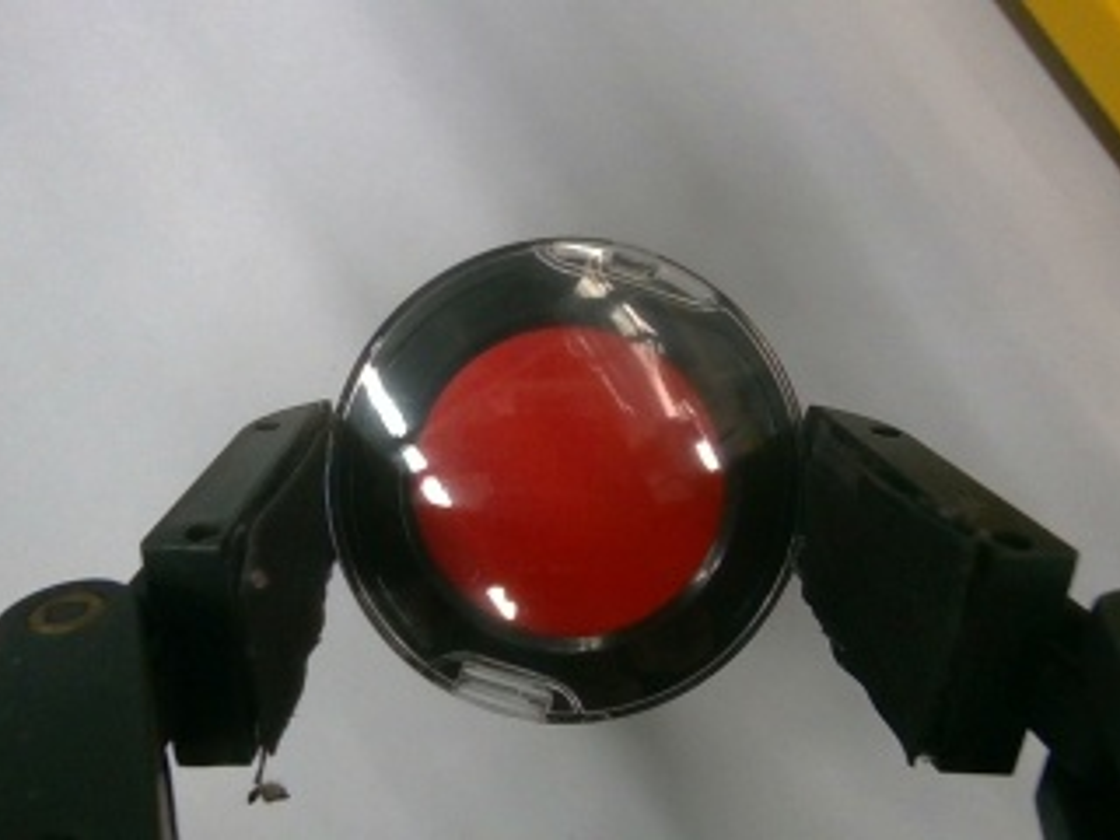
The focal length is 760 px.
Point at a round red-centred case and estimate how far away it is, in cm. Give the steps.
Position in the image: (565, 477)
Opposite edges: (563, 239), (563, 719)
Span in the image = 719 - 239 = 480 px
Actual span ≈ 5.4 cm
Distance = focal length · actual span / span in the image = 760 · 5.4 / 480 = 8.6 cm
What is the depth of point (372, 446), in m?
0.087
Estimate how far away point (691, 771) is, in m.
0.172
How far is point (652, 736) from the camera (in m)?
0.172
